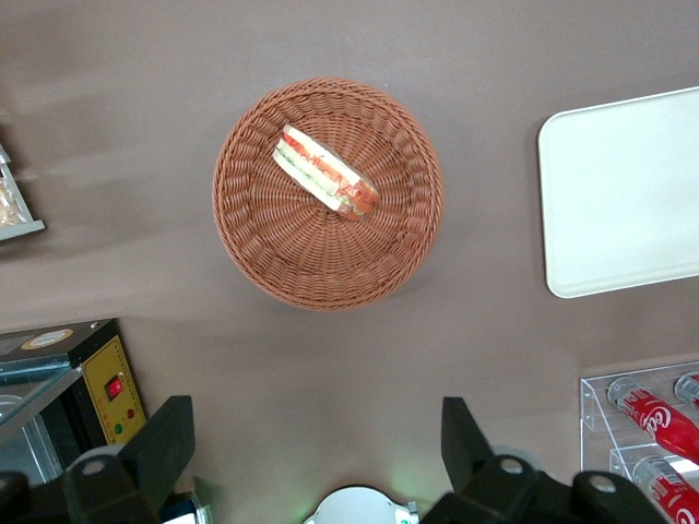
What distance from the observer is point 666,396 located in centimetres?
68.3

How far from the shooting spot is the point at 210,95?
1.813 feet

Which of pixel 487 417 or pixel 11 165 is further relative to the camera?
pixel 487 417

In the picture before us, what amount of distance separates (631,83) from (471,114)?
0.705 ft

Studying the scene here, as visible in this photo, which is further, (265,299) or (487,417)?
(487,417)

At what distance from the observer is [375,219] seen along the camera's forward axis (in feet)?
1.933

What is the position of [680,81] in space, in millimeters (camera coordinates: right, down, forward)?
(434, -246, 558)

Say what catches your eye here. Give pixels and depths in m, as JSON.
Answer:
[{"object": "basket", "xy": [250, 218], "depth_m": 0.583}, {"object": "tray", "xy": [623, 195], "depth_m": 0.596}, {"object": "sandwich", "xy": [326, 170], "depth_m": 0.476}, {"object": "brown table", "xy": [328, 361], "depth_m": 0.657}]

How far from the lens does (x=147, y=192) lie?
58.4cm

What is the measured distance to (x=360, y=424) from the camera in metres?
0.688

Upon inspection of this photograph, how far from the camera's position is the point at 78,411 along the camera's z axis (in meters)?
0.526

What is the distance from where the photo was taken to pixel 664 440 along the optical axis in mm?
563

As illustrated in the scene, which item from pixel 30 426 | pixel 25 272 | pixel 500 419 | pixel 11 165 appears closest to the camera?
pixel 30 426

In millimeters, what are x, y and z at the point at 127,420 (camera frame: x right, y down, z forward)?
(-328, 223, 613)

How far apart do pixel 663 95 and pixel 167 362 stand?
2.623ft

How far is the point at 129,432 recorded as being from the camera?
0.615 metres

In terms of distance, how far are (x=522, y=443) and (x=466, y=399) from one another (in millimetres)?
133

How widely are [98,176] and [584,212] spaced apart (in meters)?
0.681
